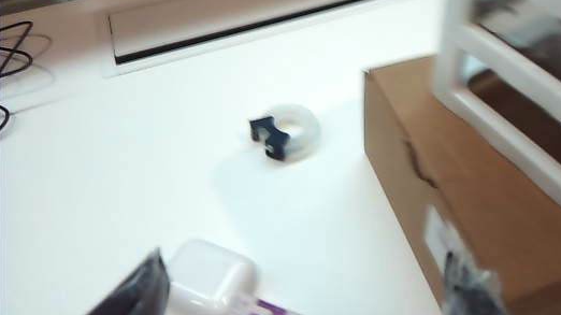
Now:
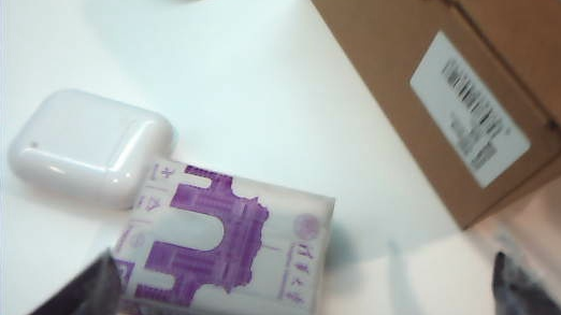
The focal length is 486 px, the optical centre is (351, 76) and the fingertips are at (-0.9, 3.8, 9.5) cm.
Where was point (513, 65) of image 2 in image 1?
[471, 237]
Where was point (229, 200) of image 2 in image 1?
out of view
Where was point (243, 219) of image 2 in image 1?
out of view
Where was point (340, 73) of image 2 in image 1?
[383, 222]
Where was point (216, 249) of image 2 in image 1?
out of view
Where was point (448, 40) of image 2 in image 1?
[436, 211]
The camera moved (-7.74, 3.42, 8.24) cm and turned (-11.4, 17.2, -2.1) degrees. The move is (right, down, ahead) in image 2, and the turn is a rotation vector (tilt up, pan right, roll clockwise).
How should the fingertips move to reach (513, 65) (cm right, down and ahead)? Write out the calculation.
Same point in image 1: (471, 237)
Lens distortion: small
Corrected for the turn = (471, 237) rotated by (11.4, -17.2, 2.1) degrees = (317, 133)
Parallax in x = 317 − 513 = -196 px
Pixels from centre = 317 − 351 = -34 px
Depth = (focal length × move right − pixels from centre × move ahead) / parallax = (486 × (-7.74) − (-34) × 8.24) / (-196) = (-3761.64 − (-280.16)) / (-196) = -3481.48 / (-196) = 17.8 cm
Right of the camera = (x − centre x) × depth / focal length = (513 − 351) × 17.8 / 486 = 5.9 cm
Down from the camera = (y − centre y) × depth / focal length = (65 − 76) × 17.8 / 486 = -0.4 cm
Offset = (right, down, depth) − fingertips = (5.9, -0.4, 17.8) − (-0.9, 3.8, 9.5) = (6.8, -4.2, 8.3) cm
Would the fingertips close on that exact spot? no
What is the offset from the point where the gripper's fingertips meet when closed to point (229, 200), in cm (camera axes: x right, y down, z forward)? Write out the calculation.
Same point in image 1: out of view, so can't triangulate
Estimated depth ≈ 18.2 cm
Right of the camera = (x − centre x) × depth / focal length = (229 − 351) × 18.2 / 486 = -4.6 cm
Down from the camera = (y − centre y) × depth / focal length = (200 − 76) × 18.2 / 486 = 4.6 cm
Offset = (right, down, depth) − fingertips = (-4.6, 4.6, 18.2) − (-0.9, 3.8, 9.5) = (-3.7, 0.8, 8.7) cm
Would the fingertips close on that exact spot? no
